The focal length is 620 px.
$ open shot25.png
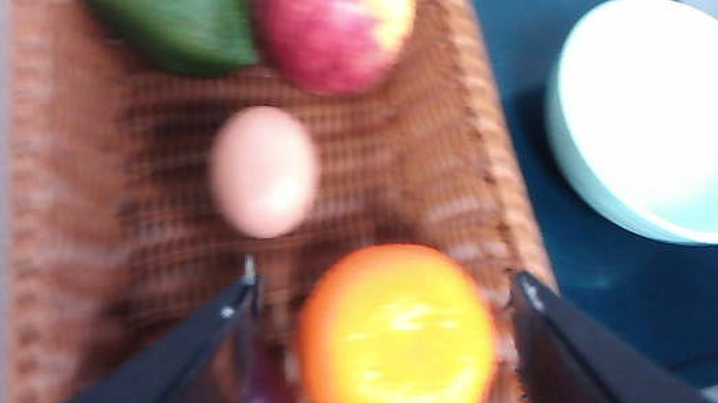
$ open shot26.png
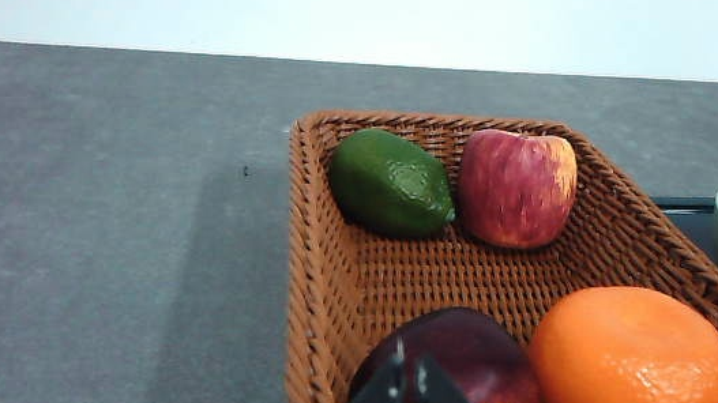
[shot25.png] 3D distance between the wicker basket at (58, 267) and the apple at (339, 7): 14.6 cm
